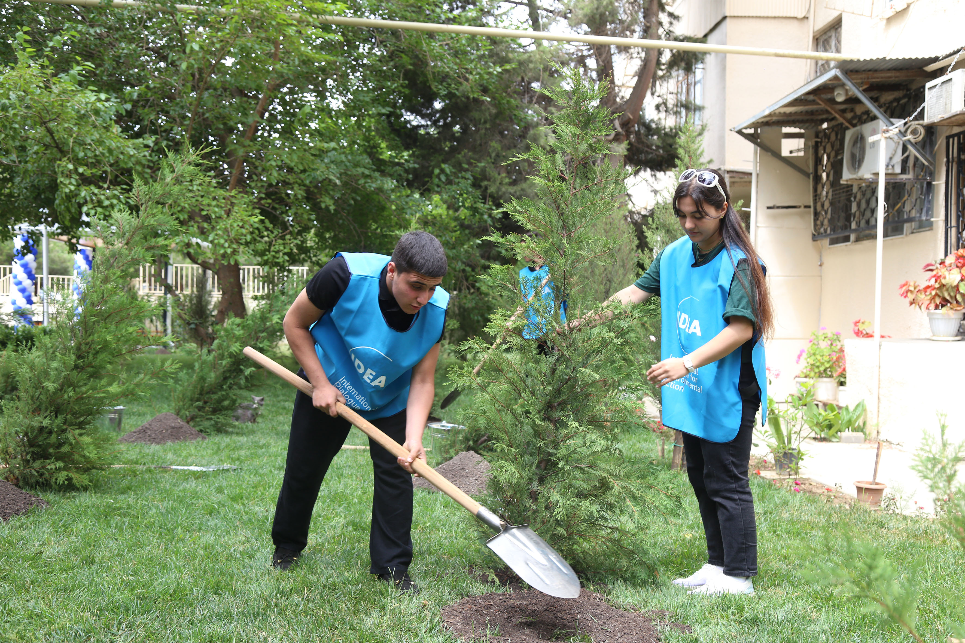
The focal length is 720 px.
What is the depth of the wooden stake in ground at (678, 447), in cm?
623.4
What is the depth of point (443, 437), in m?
6.531
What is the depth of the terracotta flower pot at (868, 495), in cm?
498.0
